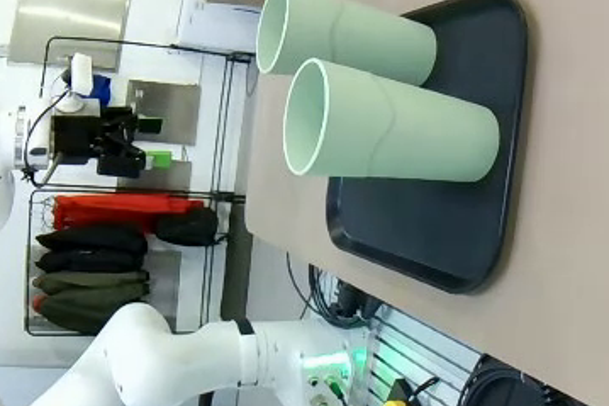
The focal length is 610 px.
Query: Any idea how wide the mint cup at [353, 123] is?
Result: 74 millimeters.
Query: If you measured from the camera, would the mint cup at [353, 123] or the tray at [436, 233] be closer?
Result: The mint cup.
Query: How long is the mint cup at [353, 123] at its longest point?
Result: 172 millimeters.
